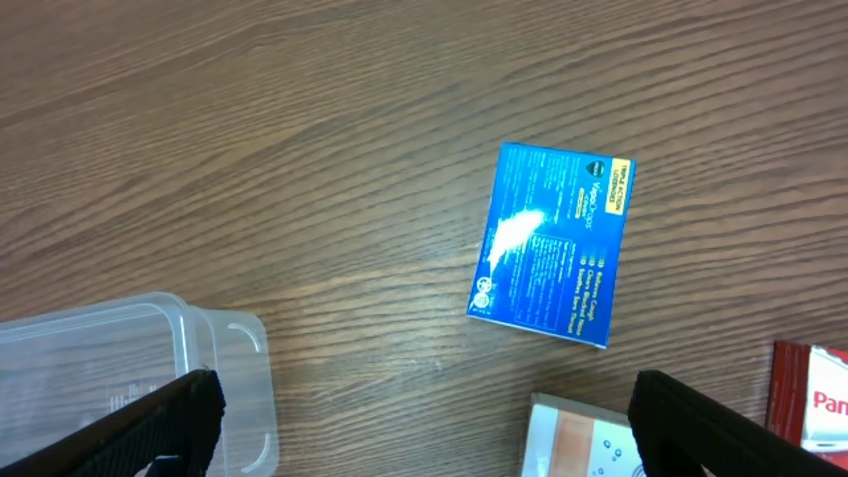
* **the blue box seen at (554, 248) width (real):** 8 centimeters
